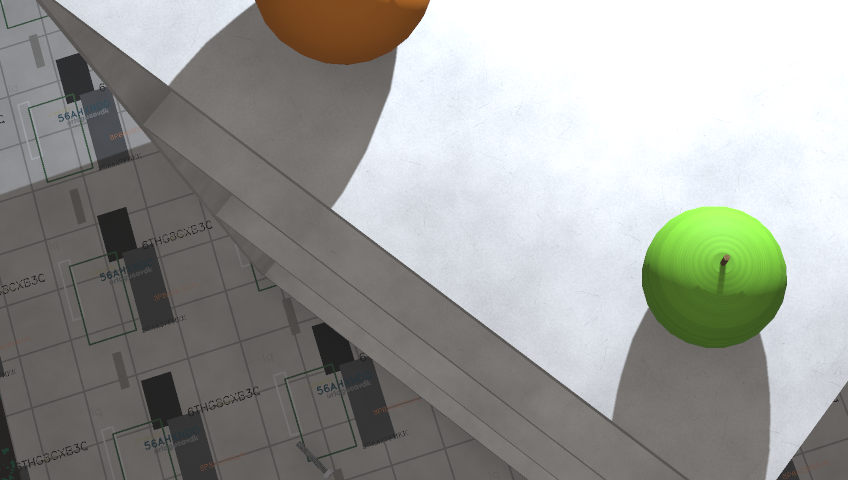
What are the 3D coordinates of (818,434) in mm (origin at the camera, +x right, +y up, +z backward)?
(369, -182, -1346)

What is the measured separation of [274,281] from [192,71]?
724mm

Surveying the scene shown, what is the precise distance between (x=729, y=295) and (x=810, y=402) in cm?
7.8

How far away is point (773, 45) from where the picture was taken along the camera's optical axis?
2.205 feet

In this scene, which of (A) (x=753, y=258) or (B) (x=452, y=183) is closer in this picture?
(A) (x=753, y=258)

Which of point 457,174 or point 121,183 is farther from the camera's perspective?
point 121,183

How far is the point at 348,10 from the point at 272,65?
0.079 meters

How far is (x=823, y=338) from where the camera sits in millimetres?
640

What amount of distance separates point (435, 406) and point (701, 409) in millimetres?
740

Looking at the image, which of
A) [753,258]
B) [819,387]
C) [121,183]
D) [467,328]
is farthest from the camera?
[121,183]

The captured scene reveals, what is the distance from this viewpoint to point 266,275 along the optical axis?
55.14 inches

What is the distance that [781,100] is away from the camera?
66.6cm

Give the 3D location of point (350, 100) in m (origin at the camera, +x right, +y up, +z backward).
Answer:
(-0.035, 0.066, -0.678)

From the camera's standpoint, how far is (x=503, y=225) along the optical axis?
66.0 centimetres

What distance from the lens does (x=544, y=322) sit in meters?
0.649

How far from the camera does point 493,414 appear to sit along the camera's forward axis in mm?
1118

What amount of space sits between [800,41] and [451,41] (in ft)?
0.535

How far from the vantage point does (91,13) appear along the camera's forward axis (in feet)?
2.281

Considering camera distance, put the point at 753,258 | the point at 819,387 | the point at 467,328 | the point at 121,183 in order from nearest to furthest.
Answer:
the point at 753,258 < the point at 819,387 < the point at 467,328 < the point at 121,183

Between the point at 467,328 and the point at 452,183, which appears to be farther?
the point at 467,328

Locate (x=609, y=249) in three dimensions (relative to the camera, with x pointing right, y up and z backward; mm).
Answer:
(84, -4, -654)

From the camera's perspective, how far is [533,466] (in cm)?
134.4

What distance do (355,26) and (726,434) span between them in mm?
241
